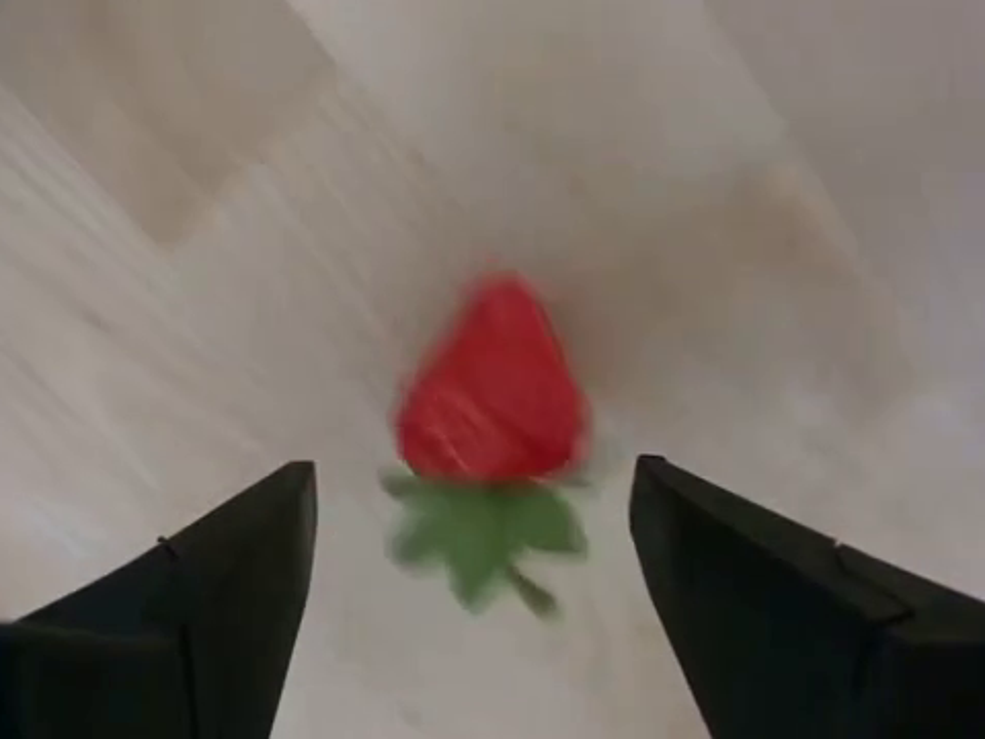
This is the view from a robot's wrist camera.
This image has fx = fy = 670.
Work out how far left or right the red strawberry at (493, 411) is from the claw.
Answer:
right by 0.003 metres
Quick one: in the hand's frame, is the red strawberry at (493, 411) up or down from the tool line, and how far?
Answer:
up by 0.013 metres
